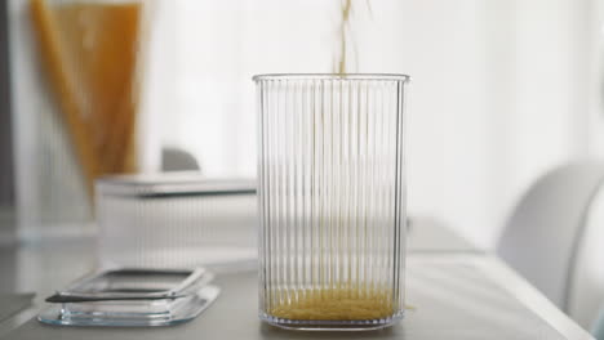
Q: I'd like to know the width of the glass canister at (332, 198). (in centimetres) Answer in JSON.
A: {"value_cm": 9.6}
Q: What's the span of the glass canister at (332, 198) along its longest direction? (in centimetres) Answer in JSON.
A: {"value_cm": 16.9}
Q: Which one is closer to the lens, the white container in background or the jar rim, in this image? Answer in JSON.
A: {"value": "jar rim"}
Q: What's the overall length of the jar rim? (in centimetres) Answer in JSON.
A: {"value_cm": 10.3}
